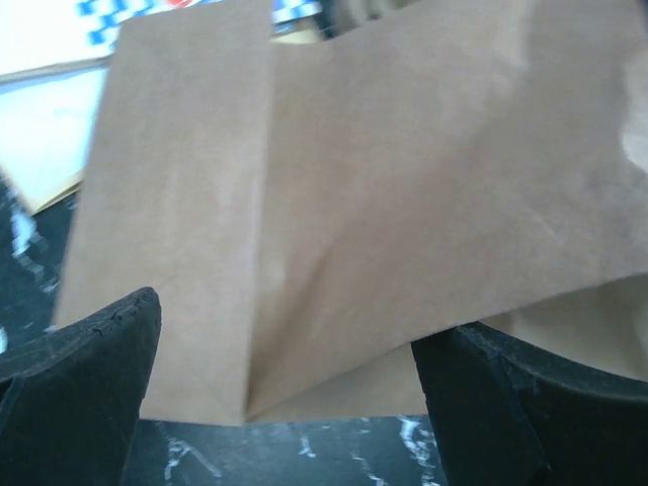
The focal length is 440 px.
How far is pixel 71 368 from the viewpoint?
8.5 centimetres

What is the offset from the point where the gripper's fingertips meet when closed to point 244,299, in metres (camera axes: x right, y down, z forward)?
(-0.026, 0.009, 0.069)

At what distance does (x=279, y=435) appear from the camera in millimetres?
305

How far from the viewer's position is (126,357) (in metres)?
0.114

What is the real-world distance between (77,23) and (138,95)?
0.078 m

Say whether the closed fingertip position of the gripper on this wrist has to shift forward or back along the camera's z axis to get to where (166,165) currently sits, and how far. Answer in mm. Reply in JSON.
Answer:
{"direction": "forward", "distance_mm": 101}

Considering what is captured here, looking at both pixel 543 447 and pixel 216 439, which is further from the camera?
pixel 216 439

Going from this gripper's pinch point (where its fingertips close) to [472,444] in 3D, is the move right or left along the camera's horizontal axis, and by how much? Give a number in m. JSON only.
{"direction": "right", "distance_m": 0.048}

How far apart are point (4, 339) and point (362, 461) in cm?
25.8

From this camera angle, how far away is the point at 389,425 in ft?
1.091

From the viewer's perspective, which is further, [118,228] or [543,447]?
[118,228]

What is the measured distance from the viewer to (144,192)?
0.800 feet

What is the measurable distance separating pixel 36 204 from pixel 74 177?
0.097 feet

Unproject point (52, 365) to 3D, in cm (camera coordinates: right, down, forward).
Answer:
(-5.2, 2.3, 7.8)

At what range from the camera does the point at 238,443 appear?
0.967ft

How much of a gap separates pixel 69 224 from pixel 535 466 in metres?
0.300

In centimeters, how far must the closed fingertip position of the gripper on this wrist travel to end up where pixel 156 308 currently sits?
4.3

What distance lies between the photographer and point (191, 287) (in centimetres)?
22.1

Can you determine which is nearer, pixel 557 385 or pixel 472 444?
pixel 557 385

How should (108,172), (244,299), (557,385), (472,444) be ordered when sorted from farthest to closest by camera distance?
(108,172) > (244,299) > (472,444) > (557,385)

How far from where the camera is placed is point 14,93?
283mm

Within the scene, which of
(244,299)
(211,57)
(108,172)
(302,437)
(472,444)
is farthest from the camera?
(302,437)

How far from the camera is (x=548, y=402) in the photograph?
7.2 cm

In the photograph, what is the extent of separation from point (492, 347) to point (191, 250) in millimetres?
171

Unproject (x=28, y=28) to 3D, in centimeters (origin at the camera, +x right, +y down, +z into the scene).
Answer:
(-19.9, -14.5, 27.9)

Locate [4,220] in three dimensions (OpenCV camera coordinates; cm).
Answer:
(-21.2, -1.5, 27.2)

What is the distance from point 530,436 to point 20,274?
0.303 meters
